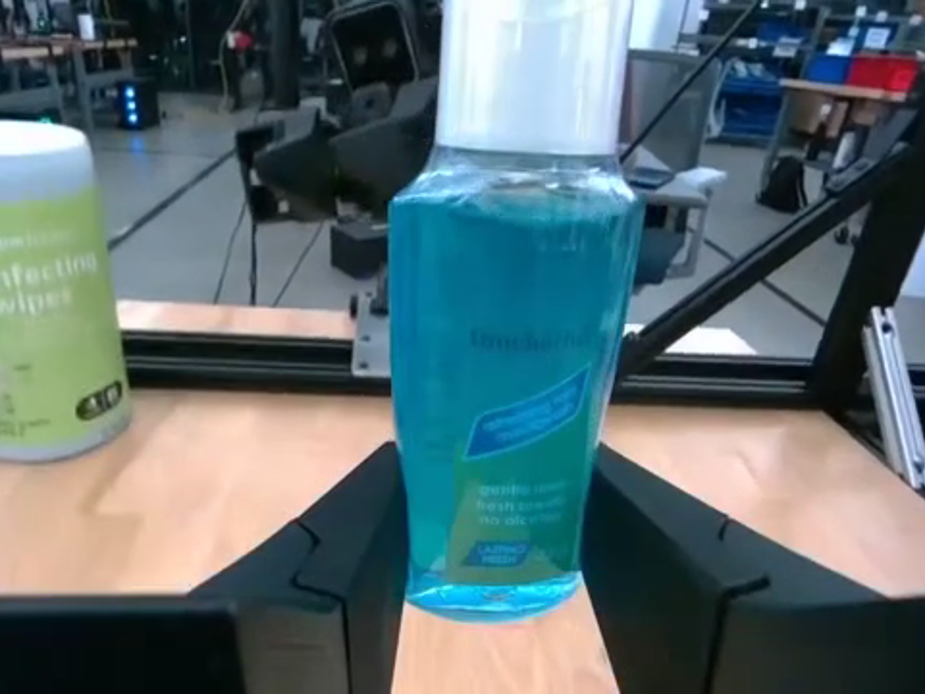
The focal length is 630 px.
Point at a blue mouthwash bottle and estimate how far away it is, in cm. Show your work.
Pixel: (517, 367)
Endpoints: (390, 311), (627, 311)
Span in the image = 627 − 390 = 237 px
True span ≈ 3.0 cm
Distance = focal length × true span / span in the image = 630 × 3.0 / 237 = 8.0 cm
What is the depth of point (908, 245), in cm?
51.1
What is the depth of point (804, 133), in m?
4.515
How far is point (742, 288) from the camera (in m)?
0.517
